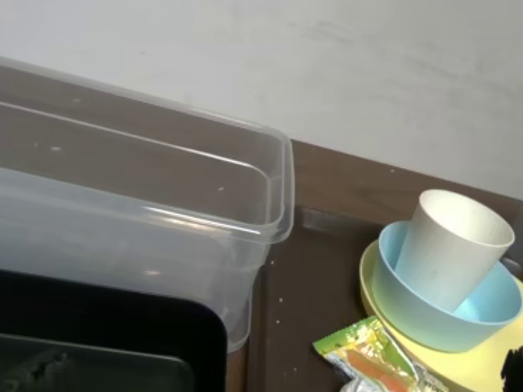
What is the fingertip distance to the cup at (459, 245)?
258 millimetres
